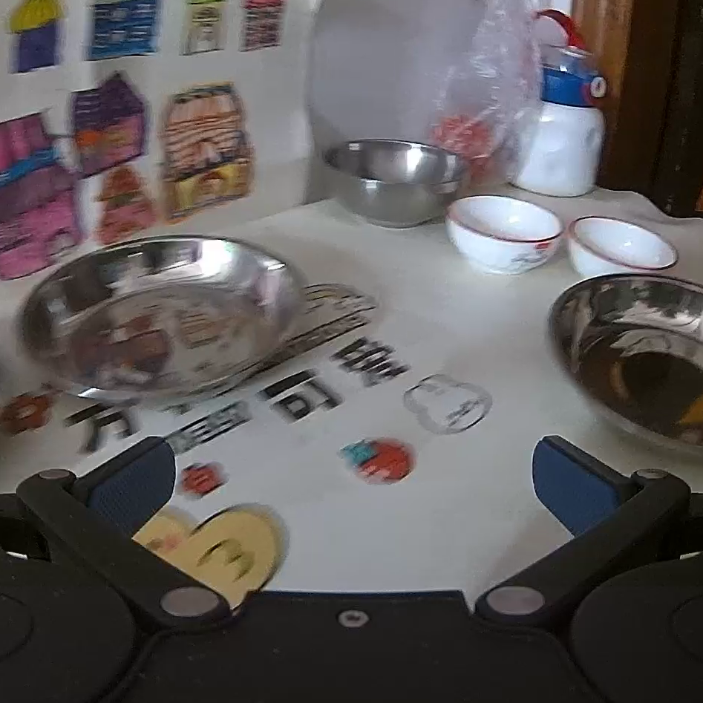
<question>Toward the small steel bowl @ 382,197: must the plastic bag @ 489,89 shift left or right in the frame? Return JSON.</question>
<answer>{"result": "left"}</answer>
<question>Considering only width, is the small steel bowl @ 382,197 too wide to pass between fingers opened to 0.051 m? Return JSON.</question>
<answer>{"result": true}</answer>
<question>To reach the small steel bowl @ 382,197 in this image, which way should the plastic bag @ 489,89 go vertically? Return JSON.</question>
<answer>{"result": "down"}</answer>
